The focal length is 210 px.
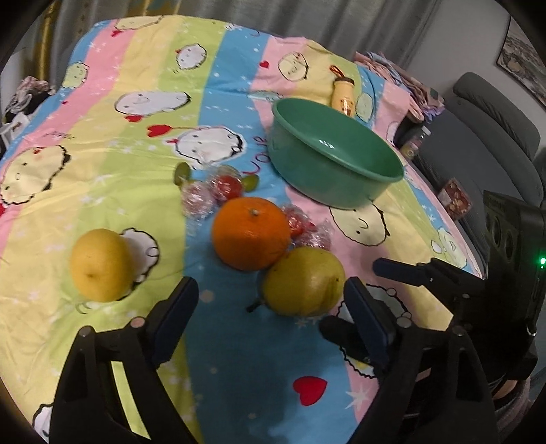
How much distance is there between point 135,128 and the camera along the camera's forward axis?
9.94 inches

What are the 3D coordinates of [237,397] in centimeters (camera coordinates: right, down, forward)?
(-2.5, 11.8, 10.4)

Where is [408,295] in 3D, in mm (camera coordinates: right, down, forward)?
(165, 88, 208)

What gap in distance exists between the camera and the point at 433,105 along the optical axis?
57.3cm

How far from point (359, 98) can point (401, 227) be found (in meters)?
0.511

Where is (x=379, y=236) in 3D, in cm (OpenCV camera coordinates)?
(14.5, 1.8, 26.1)

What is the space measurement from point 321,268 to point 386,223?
205 mm

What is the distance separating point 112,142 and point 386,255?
1.347ft

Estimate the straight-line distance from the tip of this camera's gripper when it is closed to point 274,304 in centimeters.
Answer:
2.6

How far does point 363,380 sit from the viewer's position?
0.423ft

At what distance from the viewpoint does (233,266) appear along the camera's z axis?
162 mm

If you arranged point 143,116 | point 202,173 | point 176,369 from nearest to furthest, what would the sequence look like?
1. point 176,369
2. point 202,173
3. point 143,116

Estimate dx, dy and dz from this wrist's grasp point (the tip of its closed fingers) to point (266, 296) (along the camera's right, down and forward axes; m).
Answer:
(-0.005, 0.018, 0.015)

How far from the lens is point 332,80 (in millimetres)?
509

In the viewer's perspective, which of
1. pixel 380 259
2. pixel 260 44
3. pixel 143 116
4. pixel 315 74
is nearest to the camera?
pixel 380 259

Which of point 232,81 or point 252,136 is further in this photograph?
point 232,81

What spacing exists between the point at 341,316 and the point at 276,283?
0.248 feet

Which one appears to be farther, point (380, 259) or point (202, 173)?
point (202, 173)

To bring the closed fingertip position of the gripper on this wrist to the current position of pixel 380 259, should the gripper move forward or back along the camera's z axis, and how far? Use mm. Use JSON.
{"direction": "forward", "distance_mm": 51}

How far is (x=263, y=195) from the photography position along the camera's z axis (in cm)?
23.9

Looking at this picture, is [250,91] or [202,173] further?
[250,91]

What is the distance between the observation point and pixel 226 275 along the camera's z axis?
0.165 meters

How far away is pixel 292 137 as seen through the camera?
209mm

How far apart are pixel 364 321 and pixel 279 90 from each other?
1.903 feet

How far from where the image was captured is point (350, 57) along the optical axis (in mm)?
864

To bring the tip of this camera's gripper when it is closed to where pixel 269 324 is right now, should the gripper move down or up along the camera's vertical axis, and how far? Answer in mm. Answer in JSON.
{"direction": "down", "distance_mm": 44}

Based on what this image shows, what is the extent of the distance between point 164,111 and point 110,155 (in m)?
0.155
